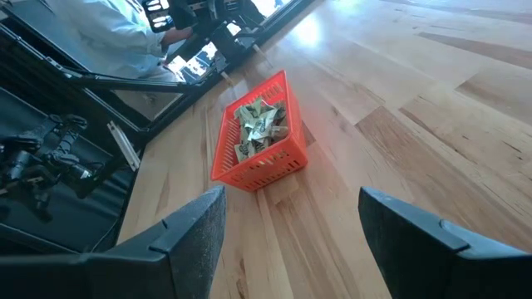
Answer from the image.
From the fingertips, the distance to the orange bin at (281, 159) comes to 18.5cm.
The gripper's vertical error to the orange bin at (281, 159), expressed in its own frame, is 5.6cm down.
